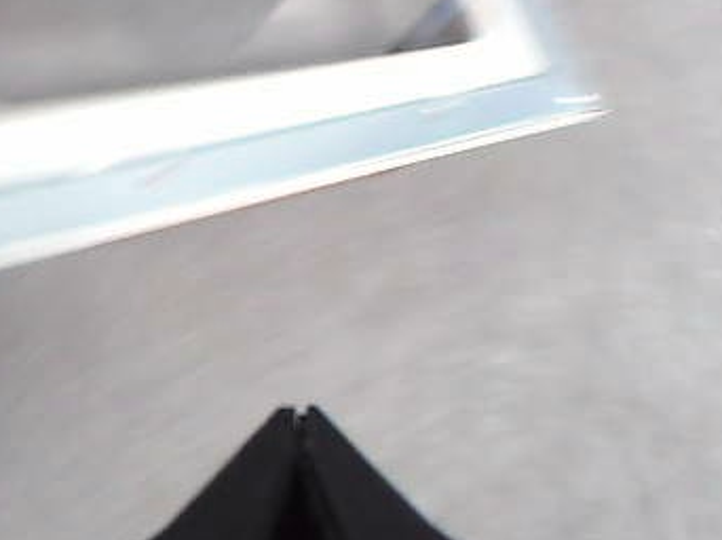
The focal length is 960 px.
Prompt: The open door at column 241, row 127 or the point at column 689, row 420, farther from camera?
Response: point at column 689, row 420

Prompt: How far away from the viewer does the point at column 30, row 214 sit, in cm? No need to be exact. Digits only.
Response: 24

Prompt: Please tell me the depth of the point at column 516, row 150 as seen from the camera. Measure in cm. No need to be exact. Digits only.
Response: 43

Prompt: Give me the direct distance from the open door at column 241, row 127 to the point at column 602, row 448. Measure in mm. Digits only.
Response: 216

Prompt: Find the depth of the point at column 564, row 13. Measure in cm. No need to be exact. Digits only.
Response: 48

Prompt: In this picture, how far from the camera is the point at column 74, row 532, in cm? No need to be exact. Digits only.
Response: 27

